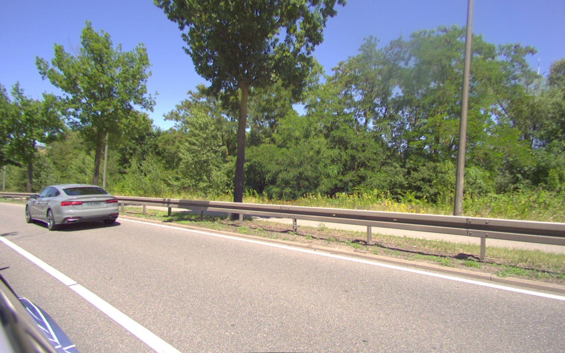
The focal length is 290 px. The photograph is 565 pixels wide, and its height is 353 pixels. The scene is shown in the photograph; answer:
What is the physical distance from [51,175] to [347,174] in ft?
121

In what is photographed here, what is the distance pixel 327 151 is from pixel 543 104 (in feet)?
46.9

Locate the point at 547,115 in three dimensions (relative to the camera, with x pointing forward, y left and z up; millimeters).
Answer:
(20063, -18421, 3973)

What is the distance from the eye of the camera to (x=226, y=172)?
1017 inches

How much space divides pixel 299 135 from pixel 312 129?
114 inches

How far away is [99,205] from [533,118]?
25737 millimetres

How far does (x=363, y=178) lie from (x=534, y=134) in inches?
487

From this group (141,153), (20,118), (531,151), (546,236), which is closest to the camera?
(546,236)

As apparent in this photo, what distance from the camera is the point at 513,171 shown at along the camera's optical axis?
67.8 ft

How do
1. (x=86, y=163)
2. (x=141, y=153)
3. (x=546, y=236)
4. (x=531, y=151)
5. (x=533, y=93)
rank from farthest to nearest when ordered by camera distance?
(x=141, y=153) → (x=86, y=163) → (x=533, y=93) → (x=531, y=151) → (x=546, y=236)

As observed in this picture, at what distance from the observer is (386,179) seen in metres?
17.8

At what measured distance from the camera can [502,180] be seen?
19.0 m

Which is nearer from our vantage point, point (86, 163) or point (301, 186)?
point (301, 186)

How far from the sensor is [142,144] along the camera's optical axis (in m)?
47.2

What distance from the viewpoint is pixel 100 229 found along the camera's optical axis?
8.69 meters

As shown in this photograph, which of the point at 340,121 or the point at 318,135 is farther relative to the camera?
the point at 318,135

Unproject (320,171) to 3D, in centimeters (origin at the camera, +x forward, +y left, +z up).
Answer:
(1843, -263, 26)

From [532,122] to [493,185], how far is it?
1071cm

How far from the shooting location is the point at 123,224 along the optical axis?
9182 millimetres

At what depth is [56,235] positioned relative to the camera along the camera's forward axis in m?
8.13

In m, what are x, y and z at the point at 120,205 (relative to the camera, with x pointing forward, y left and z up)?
(8.58, 4.61, -0.86)

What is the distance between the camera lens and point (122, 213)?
8494mm

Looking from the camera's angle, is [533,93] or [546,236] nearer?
[546,236]
